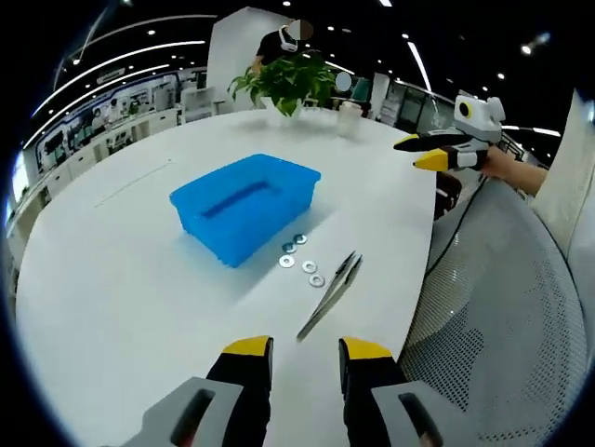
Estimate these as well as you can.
In this picture, how far from the camera is the blue container located at (246,206)?
[a] 266 mm
[b] 157 mm
a
Which is at less depth: the plant located at (284,85) or the tweezers located at (330,295)?
[a] the tweezers
[b] the plant
a
Measure the straight-line distance from the tweezers located at (330,295) to the blue container located at (246,206).
[a] 109 mm
[b] 170 mm
b
quick q: point (416,103) under 7400 mm from the cam?
[a] Yes
[b] No
a
Compute the depth of point (302,405) in camera coordinates.
[a] 225 mm
[b] 455 mm
[c] 111 mm
c
Point (420,108) — depth?
[a] 5915 mm
[b] 3531 mm
[c] 9909 mm
[d] 16599 mm
b
Estimate depth: point (370,305).
[a] 260 mm
[b] 129 mm
[c] 183 mm
c
At what distance from the camera does point (204,98) appear?
[a] 1901 mm
[b] 4025 mm
a
